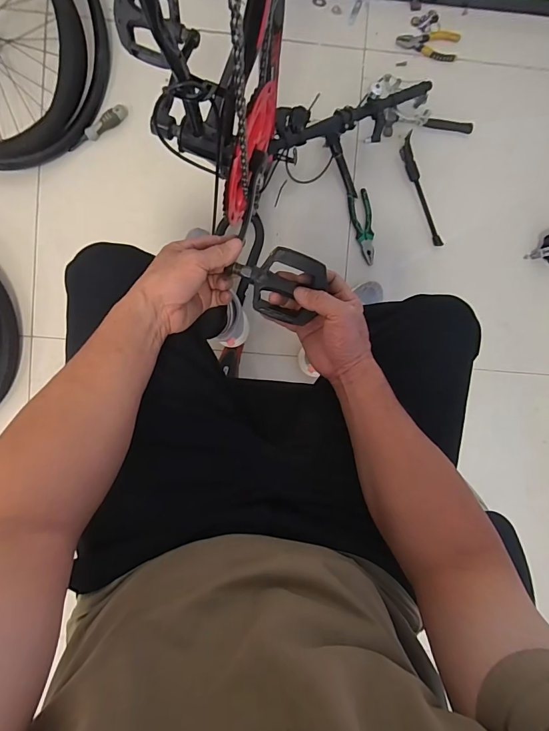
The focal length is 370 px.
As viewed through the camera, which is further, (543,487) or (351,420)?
(543,487)

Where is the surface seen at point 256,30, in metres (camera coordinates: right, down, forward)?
(-0.015, -0.284, 0.317)

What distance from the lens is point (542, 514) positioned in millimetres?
1068

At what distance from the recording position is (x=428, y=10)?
916mm

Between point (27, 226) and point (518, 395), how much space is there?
1368 millimetres

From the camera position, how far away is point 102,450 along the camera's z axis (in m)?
0.323

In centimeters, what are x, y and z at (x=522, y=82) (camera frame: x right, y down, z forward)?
(62.7, -71.4, 94.6)

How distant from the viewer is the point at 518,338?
1.012 m

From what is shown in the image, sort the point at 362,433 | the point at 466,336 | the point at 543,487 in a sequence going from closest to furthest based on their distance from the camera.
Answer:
1. the point at 362,433
2. the point at 466,336
3. the point at 543,487

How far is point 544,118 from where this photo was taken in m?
0.954

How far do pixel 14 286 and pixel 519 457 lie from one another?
4.695 feet

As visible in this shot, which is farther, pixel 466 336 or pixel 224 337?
pixel 224 337

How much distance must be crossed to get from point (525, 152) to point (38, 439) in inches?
48.07

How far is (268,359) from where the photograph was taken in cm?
95.4

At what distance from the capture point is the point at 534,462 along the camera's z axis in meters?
1.044

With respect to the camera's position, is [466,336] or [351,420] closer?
[351,420]

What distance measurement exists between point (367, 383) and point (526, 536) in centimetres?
104.8

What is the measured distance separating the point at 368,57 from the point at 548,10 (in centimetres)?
46.1

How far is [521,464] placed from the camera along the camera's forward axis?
105.3 cm

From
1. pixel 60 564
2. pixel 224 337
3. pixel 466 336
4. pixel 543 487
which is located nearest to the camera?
pixel 60 564

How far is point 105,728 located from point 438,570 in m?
0.264

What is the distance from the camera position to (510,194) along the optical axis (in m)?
0.986

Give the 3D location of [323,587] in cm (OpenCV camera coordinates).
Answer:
(4.0, 18.0, 30.4)
